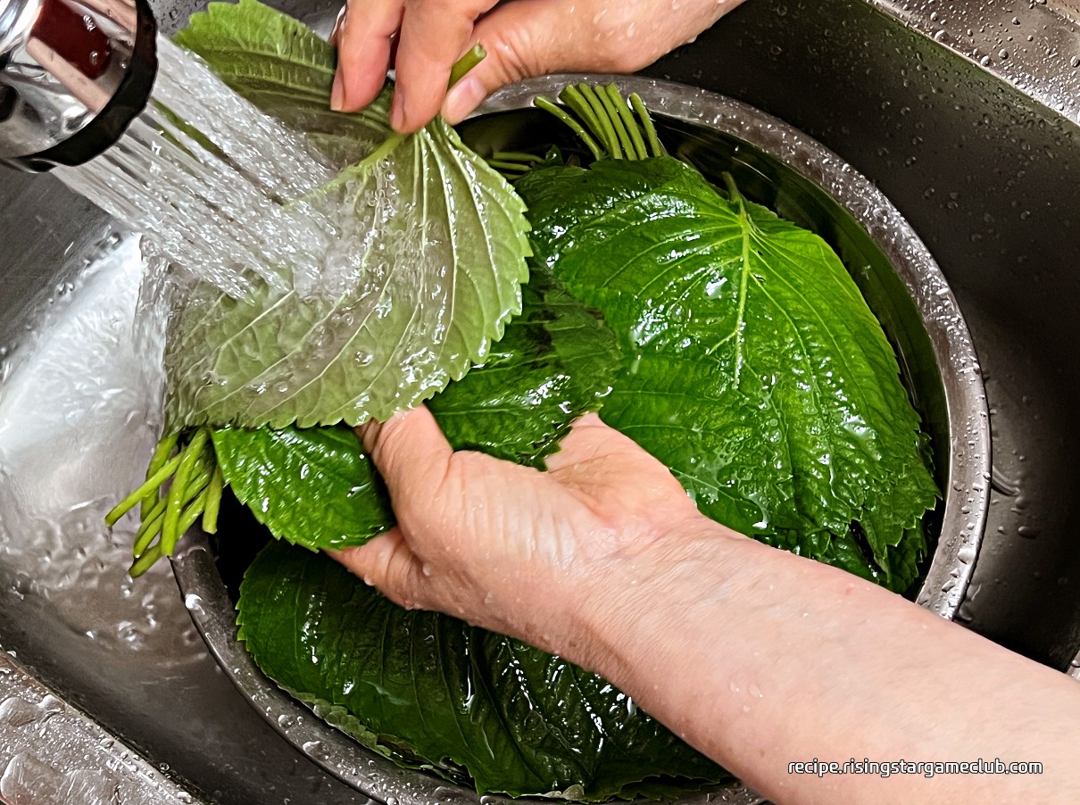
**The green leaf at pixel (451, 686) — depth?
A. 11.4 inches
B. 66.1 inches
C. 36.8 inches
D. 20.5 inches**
A. 11.4 inches

